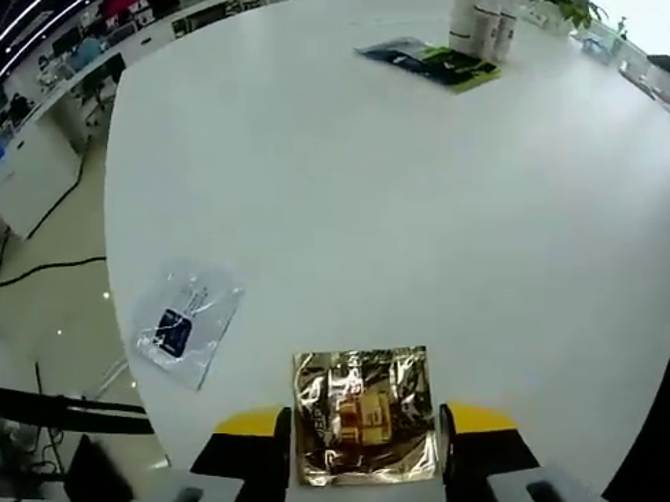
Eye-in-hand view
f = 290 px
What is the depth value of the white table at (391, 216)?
Somewhere near 17 cm.
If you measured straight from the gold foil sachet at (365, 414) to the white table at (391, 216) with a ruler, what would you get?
I get 11 cm.
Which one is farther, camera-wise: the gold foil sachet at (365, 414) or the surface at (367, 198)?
That would be the surface at (367, 198).
